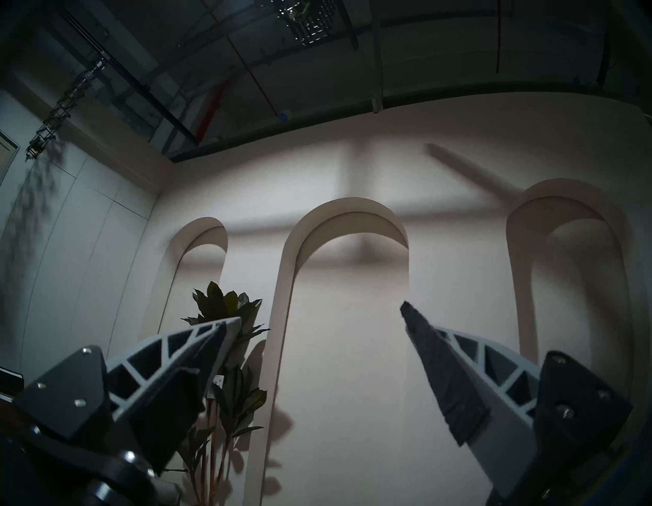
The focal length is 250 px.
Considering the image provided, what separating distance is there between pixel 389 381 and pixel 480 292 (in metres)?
0.655

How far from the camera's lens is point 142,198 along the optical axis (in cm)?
231.0

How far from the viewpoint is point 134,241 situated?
2248 mm

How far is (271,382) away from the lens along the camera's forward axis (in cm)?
146.2

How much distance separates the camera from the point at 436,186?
1410mm

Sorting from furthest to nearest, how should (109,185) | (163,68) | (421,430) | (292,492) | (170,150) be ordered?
(170,150) → (163,68) → (109,185) → (292,492) → (421,430)

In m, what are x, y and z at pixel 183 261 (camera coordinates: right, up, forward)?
(-1.320, -0.068, 2.274)

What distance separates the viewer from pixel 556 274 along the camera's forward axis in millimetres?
1147

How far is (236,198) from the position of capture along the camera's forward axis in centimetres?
202.3

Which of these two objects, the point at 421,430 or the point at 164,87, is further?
the point at 164,87

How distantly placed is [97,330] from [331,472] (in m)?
2.196

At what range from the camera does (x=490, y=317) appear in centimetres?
105.5

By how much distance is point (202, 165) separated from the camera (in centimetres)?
244.3

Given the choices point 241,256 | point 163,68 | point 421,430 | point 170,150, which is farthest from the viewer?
point 170,150

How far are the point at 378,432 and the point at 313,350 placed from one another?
57.5cm

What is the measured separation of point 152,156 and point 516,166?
124.48 inches

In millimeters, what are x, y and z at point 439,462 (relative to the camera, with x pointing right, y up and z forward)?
(499, -889, 899)

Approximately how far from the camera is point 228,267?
5.783 feet

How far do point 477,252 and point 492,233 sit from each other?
5.09 inches

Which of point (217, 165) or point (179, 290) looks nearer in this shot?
point (179, 290)

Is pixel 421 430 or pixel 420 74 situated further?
pixel 420 74

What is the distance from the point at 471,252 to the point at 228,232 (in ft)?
5.414

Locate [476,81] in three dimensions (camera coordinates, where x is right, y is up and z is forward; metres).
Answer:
(1.132, 1.267, 1.577)
